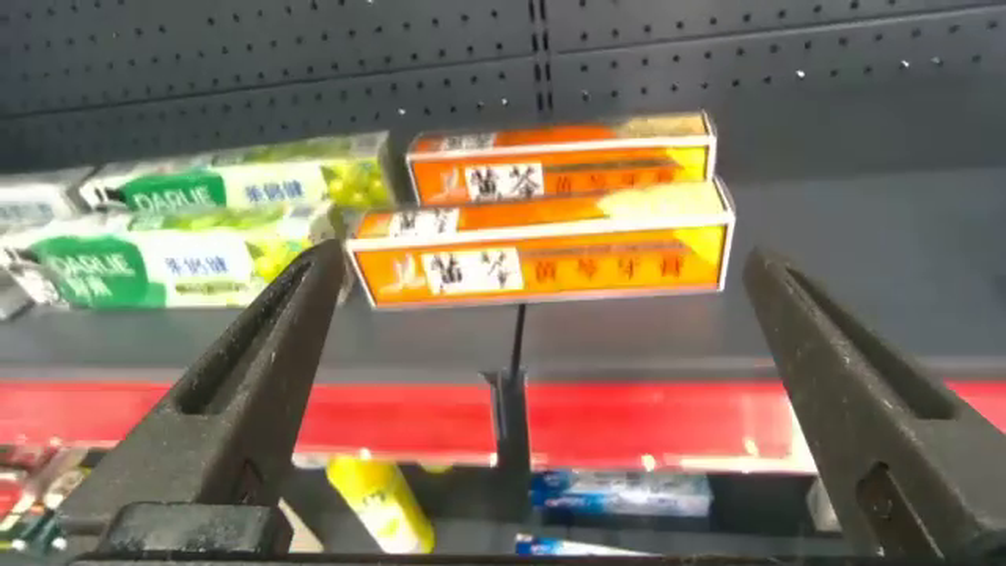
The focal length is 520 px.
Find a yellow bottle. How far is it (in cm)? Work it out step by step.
Pixel: (368, 480)
Endpoints: (362, 520), (407, 485)
Apparent size = sqrt((407 - 362)**2 + (520 - 485)**2) = 57 px
Actual size ~ 5.2 cm
Depth = focal length * actual size / apparent size = 520 * 5.2 / 57 = 47.4 cm
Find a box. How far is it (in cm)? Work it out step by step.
Pixel: (648, 150)
Endpoints: (411, 171), (714, 146)
Apparent size = sqrt((714 - 411)**2 + (171 - 146)**2) = 304 px
Actual size ~ 18.2 cm
Depth = focal length * actual size / apparent size = 520 * 18.2 / 304 = 31.1 cm
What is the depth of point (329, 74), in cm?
45.1
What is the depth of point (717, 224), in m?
0.232
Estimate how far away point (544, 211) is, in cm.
25.3
